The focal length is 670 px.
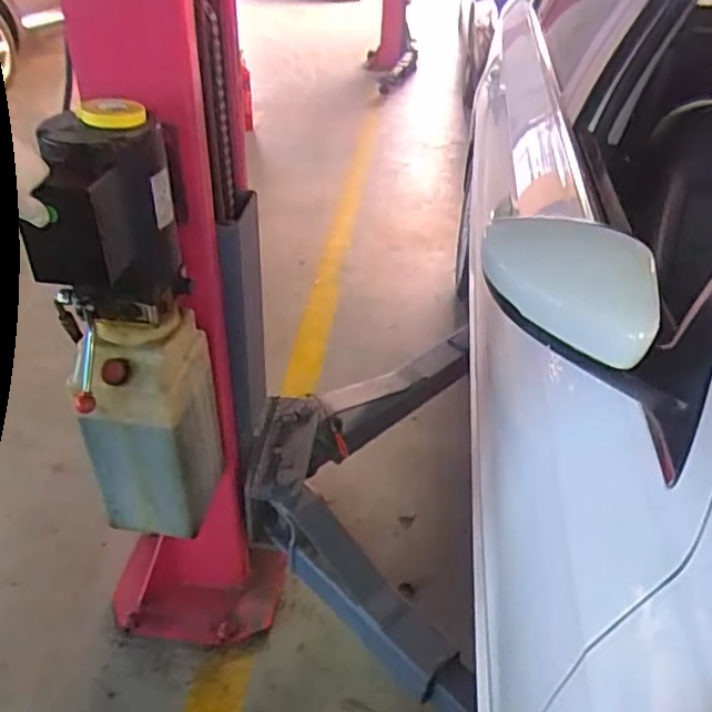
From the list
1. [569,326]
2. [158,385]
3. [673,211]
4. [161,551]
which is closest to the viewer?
[569,326]

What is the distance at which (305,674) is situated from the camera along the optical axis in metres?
1.537

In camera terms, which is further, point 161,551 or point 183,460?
point 161,551

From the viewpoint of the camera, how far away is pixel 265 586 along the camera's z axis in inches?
65.33

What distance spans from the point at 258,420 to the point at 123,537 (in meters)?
0.629

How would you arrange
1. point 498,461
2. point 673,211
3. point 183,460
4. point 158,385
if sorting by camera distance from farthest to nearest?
point 498,461 → point 673,211 → point 183,460 → point 158,385

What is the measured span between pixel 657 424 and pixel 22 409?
6.156ft

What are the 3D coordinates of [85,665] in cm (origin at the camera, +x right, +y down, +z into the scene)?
(-62.2, 71.4, 154.2)

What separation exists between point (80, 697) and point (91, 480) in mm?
606

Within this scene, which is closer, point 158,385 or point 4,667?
point 158,385

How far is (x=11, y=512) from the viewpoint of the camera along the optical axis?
1809 millimetres

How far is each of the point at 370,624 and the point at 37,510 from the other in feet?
3.397

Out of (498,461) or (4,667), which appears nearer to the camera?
(4,667)

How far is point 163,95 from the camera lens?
1.085 m

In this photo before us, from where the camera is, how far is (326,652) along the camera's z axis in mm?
1565

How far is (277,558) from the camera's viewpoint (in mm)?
1694

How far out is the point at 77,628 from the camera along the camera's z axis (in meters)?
1.617

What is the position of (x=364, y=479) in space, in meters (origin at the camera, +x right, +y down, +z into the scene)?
(0.026, 0.385, 2.085)

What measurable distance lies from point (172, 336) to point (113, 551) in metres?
0.988

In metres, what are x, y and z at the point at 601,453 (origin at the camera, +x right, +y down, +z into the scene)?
(0.614, 0.243, 1.675)

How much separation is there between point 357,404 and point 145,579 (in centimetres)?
69.7

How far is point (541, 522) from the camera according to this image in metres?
1.808

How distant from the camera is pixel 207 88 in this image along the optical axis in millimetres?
1085
